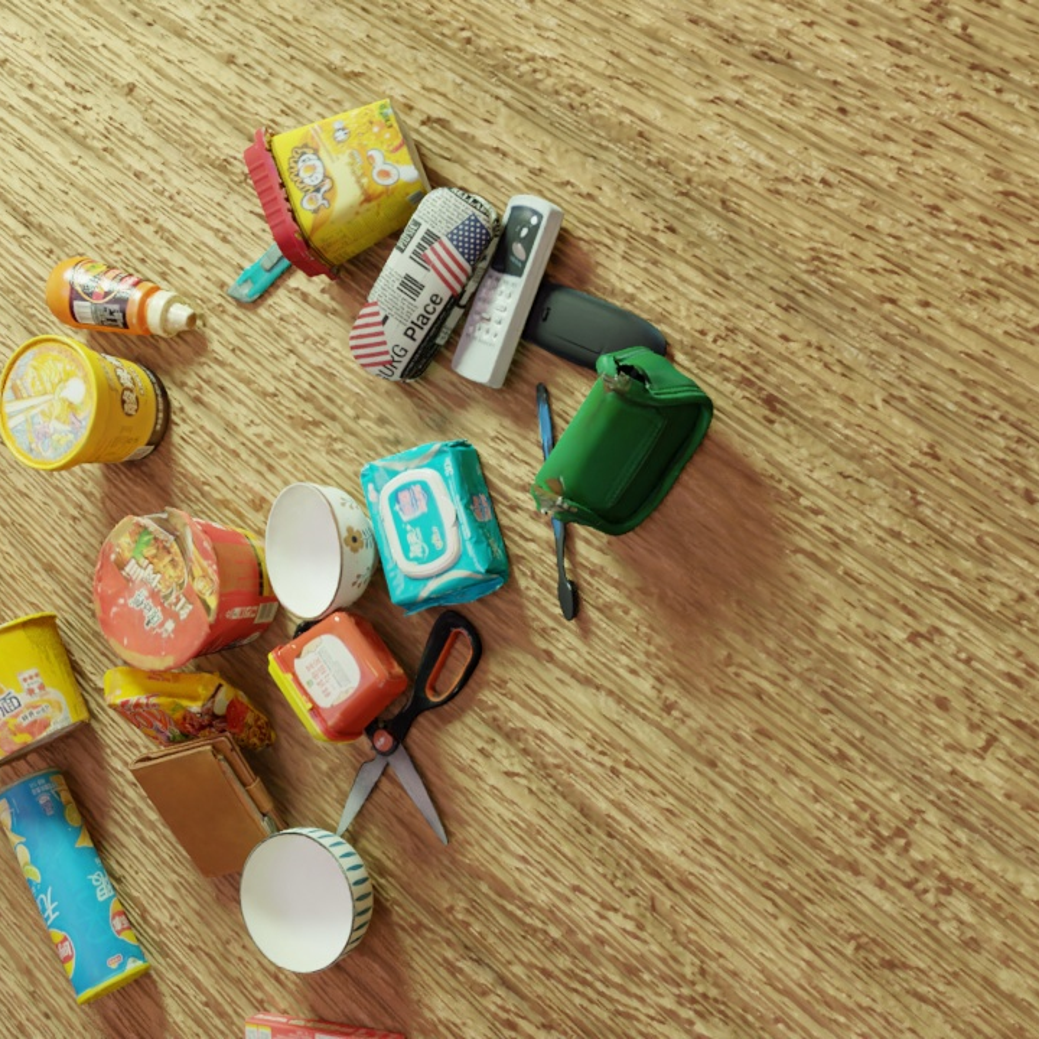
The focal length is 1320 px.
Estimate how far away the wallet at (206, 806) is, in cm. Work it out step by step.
Edges: (153, 752), (238, 872)
True size across the view ≈ 12.8 cm
Size in pixels = sqrt((238 - 153)^2 + (872 - 752)^2) = 147 px
Depth = focal length * true size / size in pixels = 1320 * 12.8 / 147 = 114.9 cm
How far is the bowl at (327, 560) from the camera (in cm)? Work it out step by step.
Edges: (311, 482), (311, 620)
True size across the view ≈ 11.4 cm
Size in pixels = 620 - 482 = 138 px
Depth = focal length * true size / size in pixels = 1320 * 11.4 / 138 = 109.0 cm
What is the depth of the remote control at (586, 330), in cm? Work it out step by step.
Edges: (533, 301), (666, 354)
True size across the view ≈ 11.0 cm
Size in pixels = sqrt((666 - 533)^2 + (354 - 301)^2) = 143 px
Depth = focal length * true size / size in pixels = 1320 * 11.0 / 143 = 101.5 cm
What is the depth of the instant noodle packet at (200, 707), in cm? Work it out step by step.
Edges: (106, 702), (267, 716)
True size across the view ≈ 14.1 cm
Size in pixels = sqrt((267 - 106)^2 + (716 - 702)^2) = 162 px
Depth = focal length * true size / size in pixels = 1320 * 14.1 / 162 = 114.9 cm
